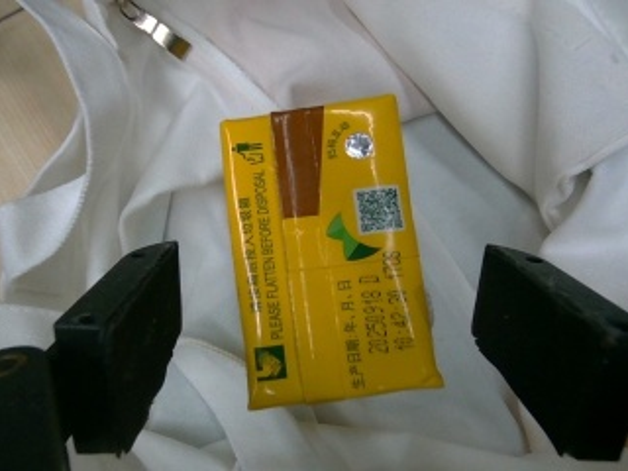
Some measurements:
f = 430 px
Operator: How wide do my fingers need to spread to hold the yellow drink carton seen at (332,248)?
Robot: About 3.9 centimetres
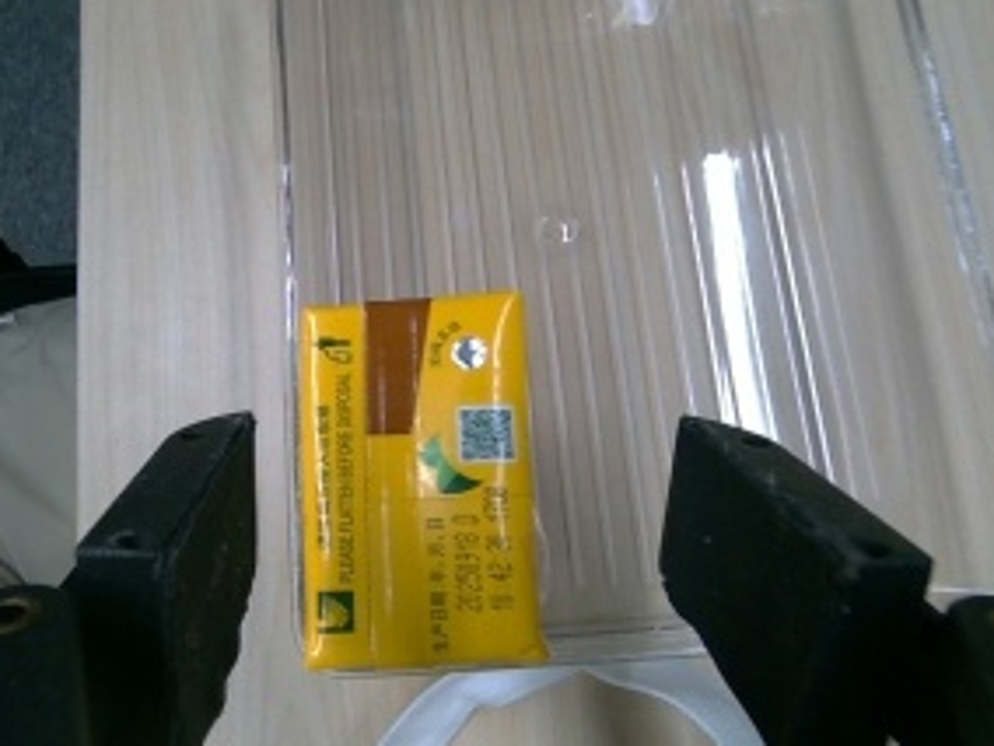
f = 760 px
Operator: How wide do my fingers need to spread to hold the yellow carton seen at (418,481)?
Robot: About 3.9 centimetres
